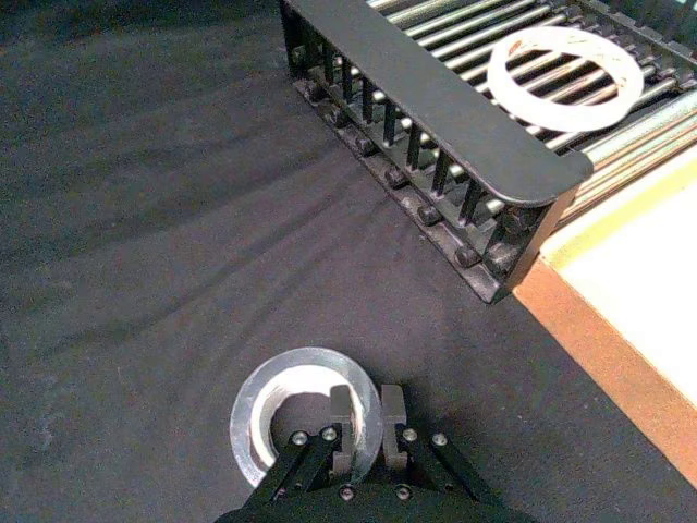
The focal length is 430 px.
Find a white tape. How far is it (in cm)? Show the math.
Pixel: (555, 117)
Edges: (488, 79), (643, 79)
Size in the image = 643 - 488 = 155 px
True size ≈ 9.3 cm
Depth = focal length · true size / size in the image = 430 · 9.3 / 155 = 25.8 cm
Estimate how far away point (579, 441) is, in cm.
17.9
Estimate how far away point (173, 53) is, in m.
0.343
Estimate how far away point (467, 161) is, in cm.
14.8
